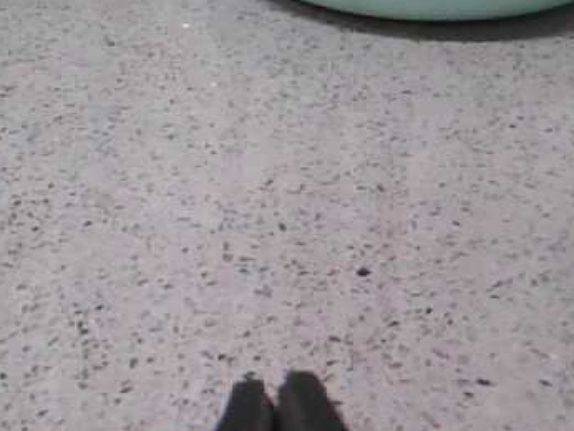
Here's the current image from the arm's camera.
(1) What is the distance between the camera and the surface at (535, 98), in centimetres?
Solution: About 27.4 centimetres.
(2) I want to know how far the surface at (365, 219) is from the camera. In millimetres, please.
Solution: About 221 millimetres.
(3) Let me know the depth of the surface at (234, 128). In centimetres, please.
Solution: About 25.8 centimetres.
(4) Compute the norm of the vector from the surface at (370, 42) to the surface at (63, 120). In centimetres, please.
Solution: About 11.9 centimetres.
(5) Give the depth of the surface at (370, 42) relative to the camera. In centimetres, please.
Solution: About 30.8 centimetres.
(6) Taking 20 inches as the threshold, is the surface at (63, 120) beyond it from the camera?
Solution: Nope.
